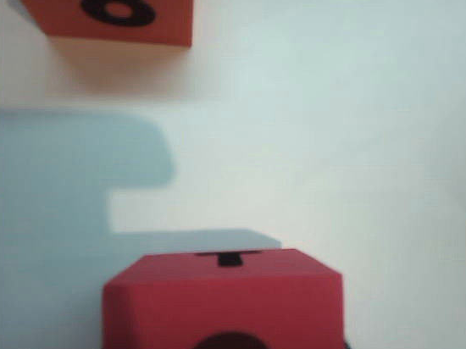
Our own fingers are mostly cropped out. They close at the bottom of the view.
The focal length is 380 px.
I need the distance from the fingertips to the red block located at <230, 320>. Use centimetres.
Answer:
2.1
